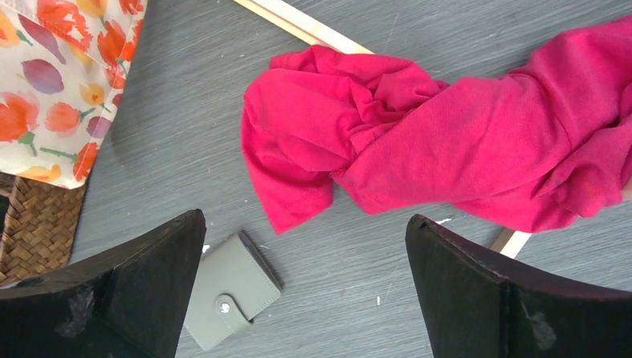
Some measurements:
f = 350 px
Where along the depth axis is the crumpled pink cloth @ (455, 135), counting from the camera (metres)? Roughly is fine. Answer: 0.25 m
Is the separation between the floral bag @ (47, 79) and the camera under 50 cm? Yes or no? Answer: yes
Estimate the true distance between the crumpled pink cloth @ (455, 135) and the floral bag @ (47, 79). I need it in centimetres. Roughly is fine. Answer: 29 cm
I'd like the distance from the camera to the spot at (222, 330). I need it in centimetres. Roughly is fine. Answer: 34 cm
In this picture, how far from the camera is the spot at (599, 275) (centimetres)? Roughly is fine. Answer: 31 cm
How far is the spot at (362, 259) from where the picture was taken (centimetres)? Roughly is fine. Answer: 34 cm
